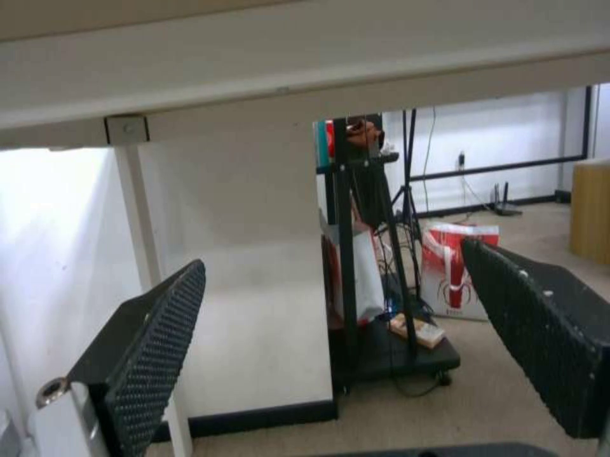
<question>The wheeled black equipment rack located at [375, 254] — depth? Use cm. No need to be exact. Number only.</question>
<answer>114</answer>
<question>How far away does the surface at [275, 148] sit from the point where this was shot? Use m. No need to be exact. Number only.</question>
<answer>0.81</answer>
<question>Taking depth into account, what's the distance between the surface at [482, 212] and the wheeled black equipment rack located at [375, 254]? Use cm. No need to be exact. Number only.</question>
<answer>229</answer>
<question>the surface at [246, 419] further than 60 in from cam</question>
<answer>Nope.</answer>
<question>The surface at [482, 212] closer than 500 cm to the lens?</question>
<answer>Yep.</answer>
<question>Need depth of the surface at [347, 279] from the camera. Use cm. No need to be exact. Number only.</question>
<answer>100</answer>
